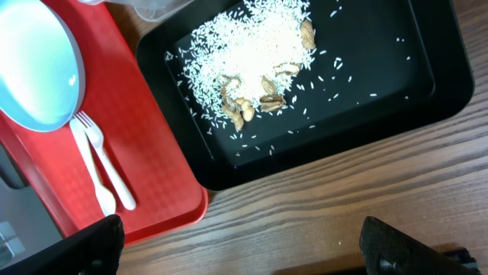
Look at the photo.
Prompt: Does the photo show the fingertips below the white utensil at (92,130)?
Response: Yes.

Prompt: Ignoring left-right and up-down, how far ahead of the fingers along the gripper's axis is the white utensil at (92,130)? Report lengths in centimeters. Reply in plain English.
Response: Looking down the gripper's axis, the fingertips are behind the white utensil at (92,130) by 24.7 centimeters.

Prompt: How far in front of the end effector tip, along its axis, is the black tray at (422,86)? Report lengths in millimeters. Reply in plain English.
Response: In the gripper's forward direction, the gap from the tips to the black tray at (422,86) measures 161 millimeters.

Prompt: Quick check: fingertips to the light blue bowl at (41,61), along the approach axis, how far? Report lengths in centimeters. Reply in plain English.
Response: Along the gripper's pointing direction, the light blue bowl at (41,61) lies ahead of the fingertips by 28.1 centimeters.

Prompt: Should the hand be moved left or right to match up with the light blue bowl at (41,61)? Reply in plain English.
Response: Relative to my fingers, the light blue bowl at (41,61) is on my left.

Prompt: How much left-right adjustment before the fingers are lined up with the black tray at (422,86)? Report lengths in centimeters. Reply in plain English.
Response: The lateral move that lines the hand up with the black tray at (422,86) is 17.1 centimeters to the right.

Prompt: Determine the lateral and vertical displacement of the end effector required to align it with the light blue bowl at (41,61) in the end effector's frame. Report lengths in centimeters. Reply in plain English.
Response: The alignment correction needed for the light blue bowl at (41,61) in the tool frame is 28.1 centimeters to the left and 2.5 centimeters up.

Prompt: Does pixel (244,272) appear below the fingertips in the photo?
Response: Yes.

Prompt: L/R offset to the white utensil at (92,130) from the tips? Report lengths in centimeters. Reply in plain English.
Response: The lateral shift required before the jaws line up with the white utensil at (92,130) is 21.3 centimeters to the left.

